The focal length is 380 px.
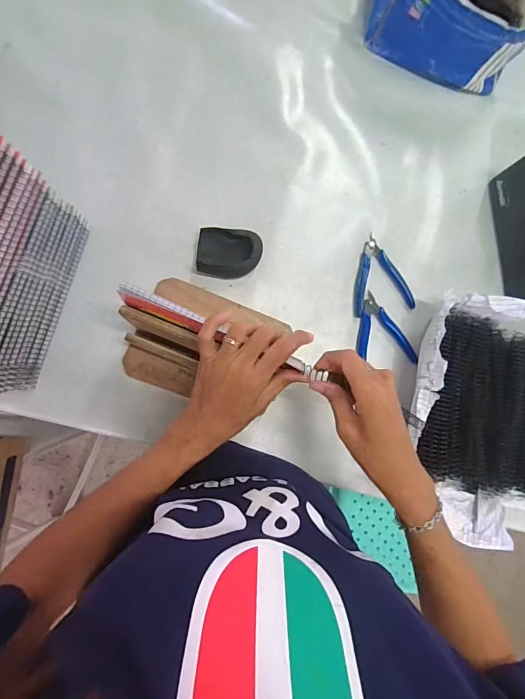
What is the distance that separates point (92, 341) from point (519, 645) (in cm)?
175.1

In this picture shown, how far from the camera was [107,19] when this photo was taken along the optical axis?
1.695 ft

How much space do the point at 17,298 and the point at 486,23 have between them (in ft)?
2.071

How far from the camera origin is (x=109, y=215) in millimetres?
499

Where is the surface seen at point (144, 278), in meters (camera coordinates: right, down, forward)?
(-0.154, -0.094, 0.503)

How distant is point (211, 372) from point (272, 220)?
0.892 feet

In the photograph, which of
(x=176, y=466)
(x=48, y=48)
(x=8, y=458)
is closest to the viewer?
(x=176, y=466)

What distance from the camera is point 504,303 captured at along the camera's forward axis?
48.9cm

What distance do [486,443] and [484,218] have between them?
13.18 inches

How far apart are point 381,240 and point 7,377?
1.691 ft

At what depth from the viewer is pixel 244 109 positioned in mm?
532

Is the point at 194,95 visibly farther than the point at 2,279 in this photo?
Yes

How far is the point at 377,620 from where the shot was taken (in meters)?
0.238

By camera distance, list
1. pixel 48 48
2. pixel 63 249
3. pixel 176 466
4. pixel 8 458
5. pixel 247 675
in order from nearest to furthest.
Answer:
pixel 247 675 → pixel 176 466 → pixel 63 249 → pixel 48 48 → pixel 8 458

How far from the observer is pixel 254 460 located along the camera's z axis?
432 mm

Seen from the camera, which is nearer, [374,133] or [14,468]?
[374,133]

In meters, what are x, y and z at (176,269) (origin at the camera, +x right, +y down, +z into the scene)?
(-0.115, -0.108, 0.516)

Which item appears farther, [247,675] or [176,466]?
[176,466]

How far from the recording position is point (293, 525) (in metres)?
0.316

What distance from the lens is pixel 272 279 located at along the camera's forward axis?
21.26 inches

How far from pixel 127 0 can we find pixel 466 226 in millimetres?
574

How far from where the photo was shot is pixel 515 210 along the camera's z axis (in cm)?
53.6

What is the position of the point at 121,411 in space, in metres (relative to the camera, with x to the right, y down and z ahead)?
(-0.183, 0.081, 0.500)
